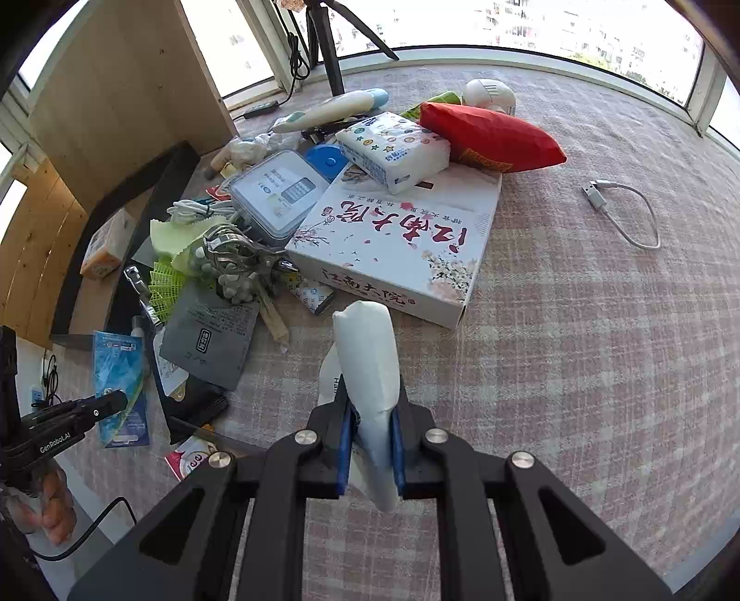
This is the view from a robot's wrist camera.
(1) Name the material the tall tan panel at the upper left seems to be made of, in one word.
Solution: Wood
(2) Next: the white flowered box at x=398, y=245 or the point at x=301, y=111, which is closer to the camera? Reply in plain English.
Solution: the white flowered box at x=398, y=245
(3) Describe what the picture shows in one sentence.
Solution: A black two-jawed gripper is over a plaid-covered surface by curved windows, with a pile of boxes, packets, cables and other household items in front of it and another gripper at the left edge.
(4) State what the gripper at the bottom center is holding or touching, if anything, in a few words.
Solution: A long, soft-looking white object
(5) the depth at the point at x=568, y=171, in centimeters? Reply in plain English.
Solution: The depth is 21.0 centimetres.
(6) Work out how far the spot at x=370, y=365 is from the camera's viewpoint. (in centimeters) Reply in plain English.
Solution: It's 9.2 centimetres away.
